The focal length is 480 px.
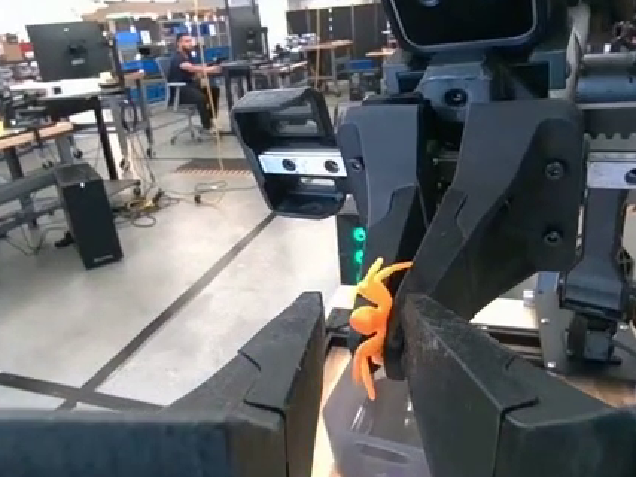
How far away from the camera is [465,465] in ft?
0.238

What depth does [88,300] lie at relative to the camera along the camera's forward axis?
2.810 metres

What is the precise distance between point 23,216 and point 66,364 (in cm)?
175.0

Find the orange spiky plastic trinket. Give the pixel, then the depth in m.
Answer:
[368,324], 0.119 m

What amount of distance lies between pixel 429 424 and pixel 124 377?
7.514ft

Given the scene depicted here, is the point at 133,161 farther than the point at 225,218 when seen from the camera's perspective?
Yes

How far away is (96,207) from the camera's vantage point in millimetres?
3107

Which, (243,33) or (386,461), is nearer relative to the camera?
(386,461)

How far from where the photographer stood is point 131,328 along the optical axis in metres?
2.483

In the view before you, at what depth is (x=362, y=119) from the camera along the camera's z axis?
0.152 m

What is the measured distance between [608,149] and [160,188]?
4.712m

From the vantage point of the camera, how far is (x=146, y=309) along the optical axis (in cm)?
266.5

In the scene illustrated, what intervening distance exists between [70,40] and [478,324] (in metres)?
3.895

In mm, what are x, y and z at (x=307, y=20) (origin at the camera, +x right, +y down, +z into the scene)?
(-122, -2541, 5574)

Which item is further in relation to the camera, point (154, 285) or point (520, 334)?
point (154, 285)

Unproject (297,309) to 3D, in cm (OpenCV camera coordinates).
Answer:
(-0.4, 1.4, 9.4)

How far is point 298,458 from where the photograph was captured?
0.230ft

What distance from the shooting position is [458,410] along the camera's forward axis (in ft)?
0.243
